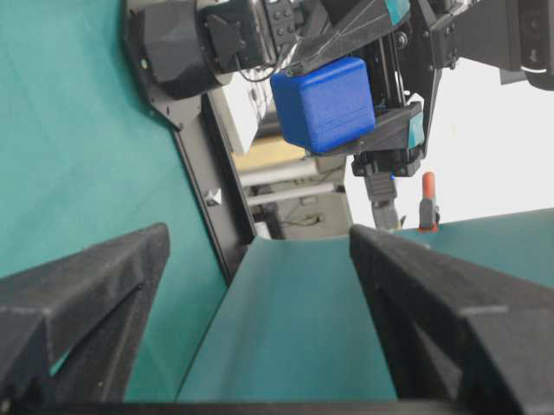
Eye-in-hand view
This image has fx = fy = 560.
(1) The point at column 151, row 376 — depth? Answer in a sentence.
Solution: The camera is separated from the point at column 151, row 376 by 64.9 centimetres.
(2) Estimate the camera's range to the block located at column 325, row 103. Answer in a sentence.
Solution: The block located at column 325, row 103 is at a depth of 28.5 centimetres.
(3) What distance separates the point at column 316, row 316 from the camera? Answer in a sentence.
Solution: Along the camera's viewing axis, the point at column 316, row 316 is 76.0 centimetres out.
